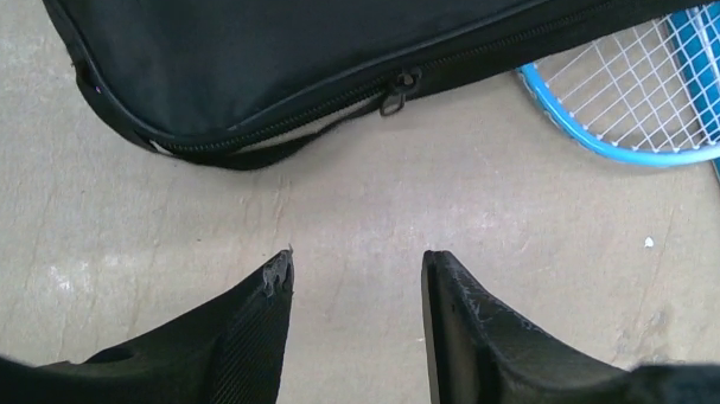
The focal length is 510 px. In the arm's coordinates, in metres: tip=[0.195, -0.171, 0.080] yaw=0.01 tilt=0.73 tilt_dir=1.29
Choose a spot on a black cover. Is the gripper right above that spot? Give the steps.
Black cover: pixel (246, 18)
Going straight down, the gripper lands at: (334, 214)
Error right in the image ≈ -0.033 m
Error up in the image ≈ 0.072 m
Image right, in the arm's axes = (cos(yaw), sin(yaw)) = (cos(0.01), sin(0.01)) = (1.000, 0.010)
Image up, in the arm's axes = (-sin(yaw), cos(yaw)) = (-0.010, 1.000)
Move = error right * image right + error up * image up = -0.033 * (1.000, 0.010) + 0.072 * (-0.010, 1.000) = (-0.034, 0.072) m
Goal = tip + move = (0.195, -0.171) + (-0.034, 0.072) = (0.161, -0.099) m
Distance to move = sqrt((-0.034)^2 + 0.072^2) = 0.080 m
Lined up (within 0.02 m)? 0.080 >= 0.02, so no
